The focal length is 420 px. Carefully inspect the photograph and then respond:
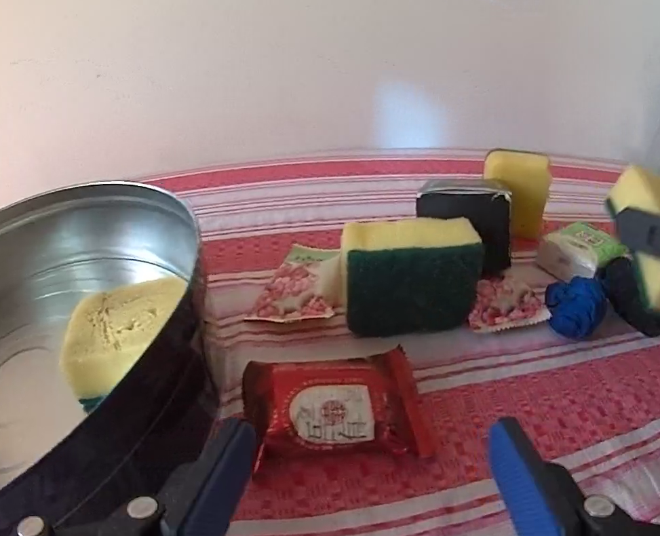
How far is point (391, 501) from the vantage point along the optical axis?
5.48 inches

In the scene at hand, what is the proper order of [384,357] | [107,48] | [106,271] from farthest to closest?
1. [107,48]
2. [106,271]
3. [384,357]

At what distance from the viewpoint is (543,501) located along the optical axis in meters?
0.07

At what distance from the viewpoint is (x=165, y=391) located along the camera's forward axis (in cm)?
13.1

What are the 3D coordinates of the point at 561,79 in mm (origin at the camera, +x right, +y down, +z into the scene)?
(303, -268, 467)

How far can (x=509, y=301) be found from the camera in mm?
218

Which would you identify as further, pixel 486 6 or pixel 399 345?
pixel 486 6

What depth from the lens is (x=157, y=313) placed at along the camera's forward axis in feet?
0.61

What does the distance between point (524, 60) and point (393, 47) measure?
0.18m

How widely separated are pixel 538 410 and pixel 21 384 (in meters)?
0.28

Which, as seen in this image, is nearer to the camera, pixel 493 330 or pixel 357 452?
pixel 357 452

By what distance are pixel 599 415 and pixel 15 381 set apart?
31.4 centimetres

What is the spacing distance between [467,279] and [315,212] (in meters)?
0.18

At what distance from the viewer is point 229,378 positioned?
0.20 metres

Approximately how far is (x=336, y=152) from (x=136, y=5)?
0.29 metres

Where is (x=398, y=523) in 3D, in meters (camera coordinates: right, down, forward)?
(0.023, 0.092, 0.131)

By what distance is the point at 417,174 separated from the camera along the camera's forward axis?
1.405ft

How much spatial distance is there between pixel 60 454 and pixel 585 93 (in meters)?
0.66

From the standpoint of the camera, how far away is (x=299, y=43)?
40.7 centimetres

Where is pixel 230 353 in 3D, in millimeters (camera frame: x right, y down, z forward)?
(-52, 43, 209)

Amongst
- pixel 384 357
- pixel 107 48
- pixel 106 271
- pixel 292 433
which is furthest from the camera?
pixel 107 48

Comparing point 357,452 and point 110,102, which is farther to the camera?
point 110,102

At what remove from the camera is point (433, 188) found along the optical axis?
0.757ft
